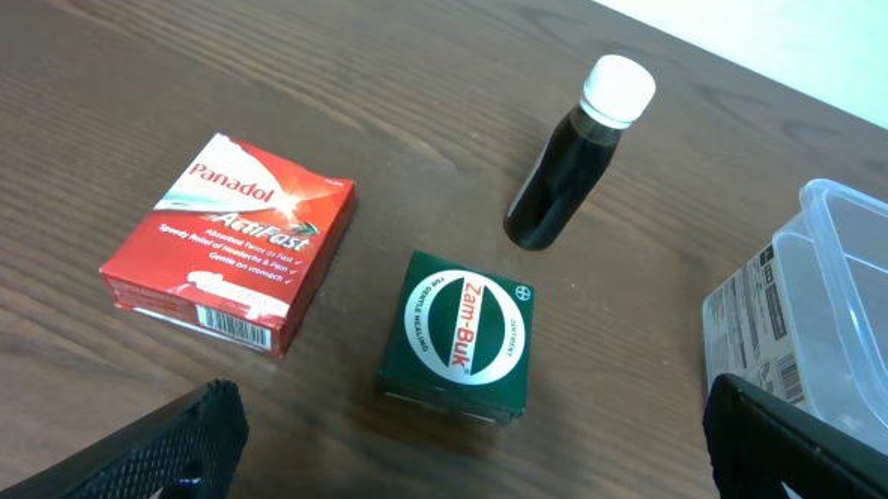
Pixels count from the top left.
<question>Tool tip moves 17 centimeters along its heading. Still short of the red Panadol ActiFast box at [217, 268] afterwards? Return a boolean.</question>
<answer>false</answer>
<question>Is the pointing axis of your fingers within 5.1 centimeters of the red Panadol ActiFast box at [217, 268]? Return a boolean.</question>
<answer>false</answer>
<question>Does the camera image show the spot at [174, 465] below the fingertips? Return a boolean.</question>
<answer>true</answer>
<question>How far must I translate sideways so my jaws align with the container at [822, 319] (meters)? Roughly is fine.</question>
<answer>right: 0.16 meters</answer>
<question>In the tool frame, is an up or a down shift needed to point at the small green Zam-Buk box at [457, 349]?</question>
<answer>down</answer>
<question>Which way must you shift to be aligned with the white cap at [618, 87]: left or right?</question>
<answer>right</answer>
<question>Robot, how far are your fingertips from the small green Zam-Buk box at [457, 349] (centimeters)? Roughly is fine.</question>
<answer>approximately 12 centimeters</answer>
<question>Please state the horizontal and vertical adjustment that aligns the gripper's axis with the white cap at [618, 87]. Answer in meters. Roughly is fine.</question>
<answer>right: 0.07 meters, up: 0.03 meters</answer>
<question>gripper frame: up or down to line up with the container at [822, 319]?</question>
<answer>down</answer>
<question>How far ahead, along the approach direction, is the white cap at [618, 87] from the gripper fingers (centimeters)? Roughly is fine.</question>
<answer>approximately 15 centimeters</answer>
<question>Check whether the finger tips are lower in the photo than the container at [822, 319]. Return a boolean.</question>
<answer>true</answer>
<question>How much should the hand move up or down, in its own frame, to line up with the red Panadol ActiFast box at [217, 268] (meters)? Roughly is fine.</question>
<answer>down: 0.03 meters</answer>
